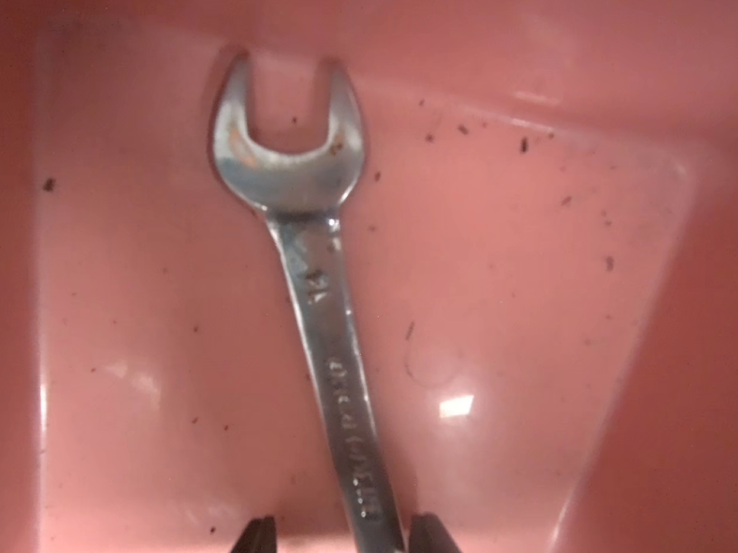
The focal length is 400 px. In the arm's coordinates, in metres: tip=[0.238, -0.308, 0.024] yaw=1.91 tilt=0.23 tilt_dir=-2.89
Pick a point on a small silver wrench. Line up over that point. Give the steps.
Small silver wrench: pixel (327, 332)
Going straight down, the gripper lands at: (349, 517)
Offset right in the image ≈ -0.004 m
Offset up in the image ≈ 0.045 m
Image right, in the arm's axes = (cos(yaw), sin(yaw)) = (cos(1.91), sin(1.91)) = (-0.333, 0.943)
Image up, in the arm's axes = (-sin(yaw), cos(yaw)) = (-0.943, -0.333)
Move = offset right · image right + offset up · image up = -0.004 · (-0.333, 0.943) + 0.045 · (-0.943, -0.333) = (-0.041, -0.019) m
New position = tip + move = (0.238, -0.308) + (-0.041, -0.019) = (0.197, -0.327) m
Length of the move = √((-0.041)² + (-0.019)²) = 0.045 m
Already lined up (within 0.02 m)? 0.045 ≥ 0.02, so no
